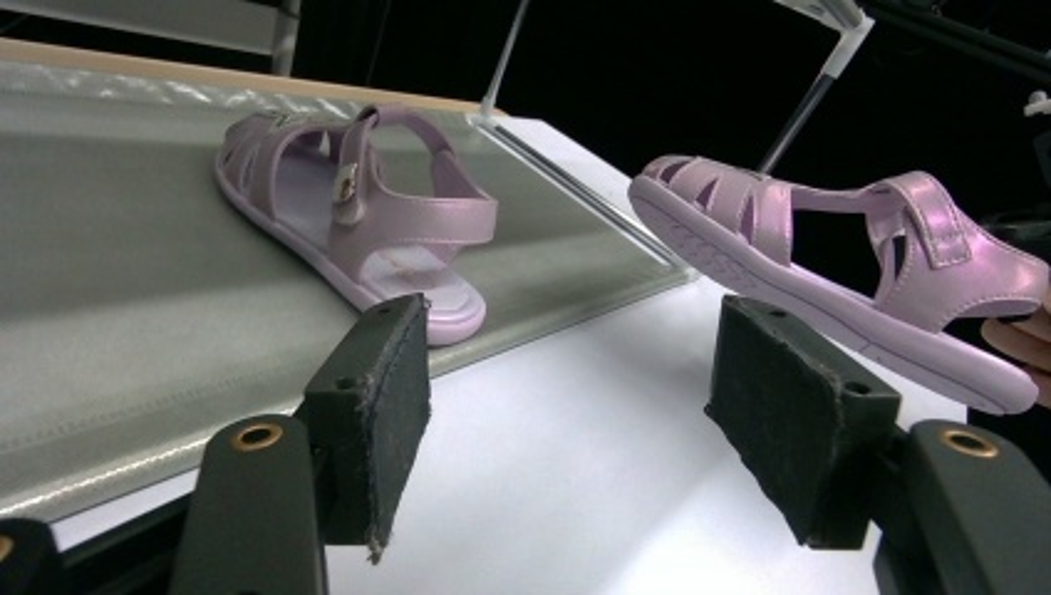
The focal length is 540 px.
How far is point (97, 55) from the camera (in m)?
0.324
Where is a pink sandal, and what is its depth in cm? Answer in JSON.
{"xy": [380, 239], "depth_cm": 20.3}
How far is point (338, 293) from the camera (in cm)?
23.4
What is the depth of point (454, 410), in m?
0.211
